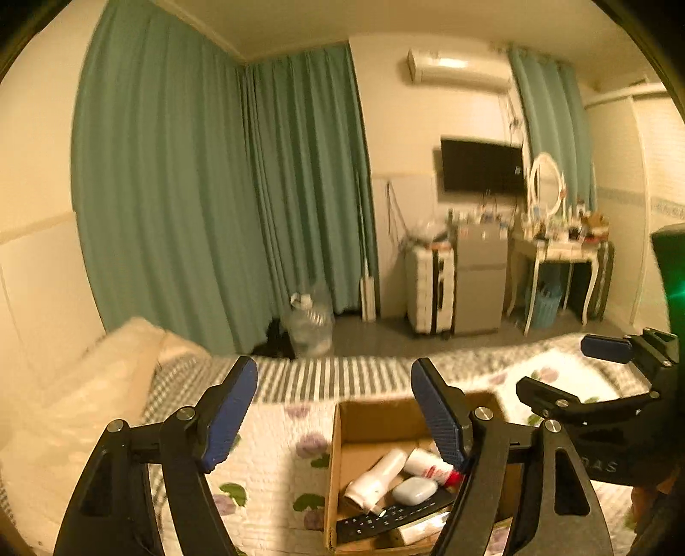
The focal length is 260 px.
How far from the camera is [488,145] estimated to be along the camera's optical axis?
1.508m

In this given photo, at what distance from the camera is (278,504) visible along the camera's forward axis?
0.257 metres

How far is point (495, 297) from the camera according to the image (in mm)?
1602

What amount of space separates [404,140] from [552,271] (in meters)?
1.633

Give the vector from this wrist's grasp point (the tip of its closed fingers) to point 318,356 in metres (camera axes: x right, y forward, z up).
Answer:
(-0.084, 1.474, -0.356)

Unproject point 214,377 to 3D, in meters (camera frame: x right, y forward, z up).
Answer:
(-0.245, 0.492, -0.177)

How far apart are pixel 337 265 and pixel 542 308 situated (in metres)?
1.664

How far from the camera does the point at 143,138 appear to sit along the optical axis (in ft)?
2.601

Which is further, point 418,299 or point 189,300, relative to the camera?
point 418,299

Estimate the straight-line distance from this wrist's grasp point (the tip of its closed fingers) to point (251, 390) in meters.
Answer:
0.044

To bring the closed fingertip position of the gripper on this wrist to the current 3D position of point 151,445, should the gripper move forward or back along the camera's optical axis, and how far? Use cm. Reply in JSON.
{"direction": "back", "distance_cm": 7.1}

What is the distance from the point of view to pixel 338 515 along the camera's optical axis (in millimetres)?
238

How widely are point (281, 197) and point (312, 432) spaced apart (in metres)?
1.958

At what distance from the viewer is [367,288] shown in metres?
2.141

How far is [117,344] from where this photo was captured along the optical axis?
534mm

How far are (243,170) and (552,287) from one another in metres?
2.601

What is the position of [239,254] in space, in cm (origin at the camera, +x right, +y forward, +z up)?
(-62.6, 169.5, 26.2)

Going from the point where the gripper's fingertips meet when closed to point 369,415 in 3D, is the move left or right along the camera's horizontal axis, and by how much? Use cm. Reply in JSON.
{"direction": "right", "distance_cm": 4.7}

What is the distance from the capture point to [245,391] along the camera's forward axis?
0.099 metres

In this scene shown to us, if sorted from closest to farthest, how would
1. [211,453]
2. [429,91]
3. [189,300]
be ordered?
[211,453] → [189,300] → [429,91]

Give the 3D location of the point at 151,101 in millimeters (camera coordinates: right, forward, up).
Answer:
(-849, 763, 899)

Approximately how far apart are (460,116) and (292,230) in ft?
5.517

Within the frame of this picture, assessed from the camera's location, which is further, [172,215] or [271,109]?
[271,109]

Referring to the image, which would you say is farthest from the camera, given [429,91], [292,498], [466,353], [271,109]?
[271,109]

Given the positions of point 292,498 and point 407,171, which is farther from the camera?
point 407,171

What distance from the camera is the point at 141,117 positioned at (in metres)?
0.741

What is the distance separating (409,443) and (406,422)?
0.171 ft
